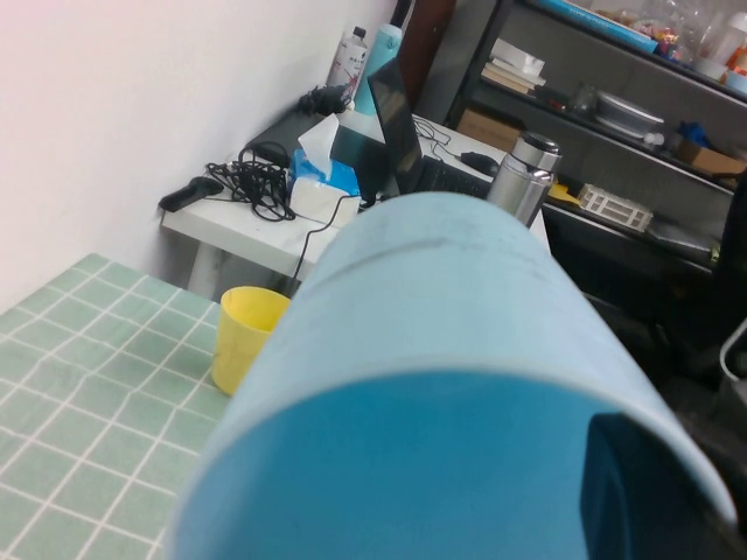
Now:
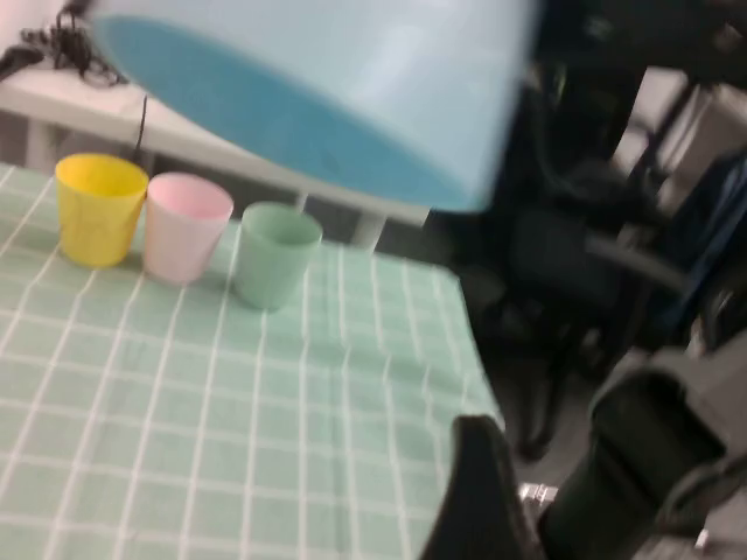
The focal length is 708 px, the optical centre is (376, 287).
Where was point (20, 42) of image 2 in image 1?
[204, 174]
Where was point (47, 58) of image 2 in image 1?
[225, 190]
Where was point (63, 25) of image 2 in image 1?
[244, 162]
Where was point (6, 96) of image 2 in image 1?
[184, 221]
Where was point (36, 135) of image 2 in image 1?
[203, 259]
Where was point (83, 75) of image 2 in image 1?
[255, 208]
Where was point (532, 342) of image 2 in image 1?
hidden
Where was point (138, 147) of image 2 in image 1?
[293, 281]
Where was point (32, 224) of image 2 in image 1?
[188, 346]
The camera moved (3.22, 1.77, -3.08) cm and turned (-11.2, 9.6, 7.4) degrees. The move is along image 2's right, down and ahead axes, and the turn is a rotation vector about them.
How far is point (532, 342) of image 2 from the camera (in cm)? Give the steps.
In image 1: hidden, so can't triangulate
Depth ≈ 192.3 cm
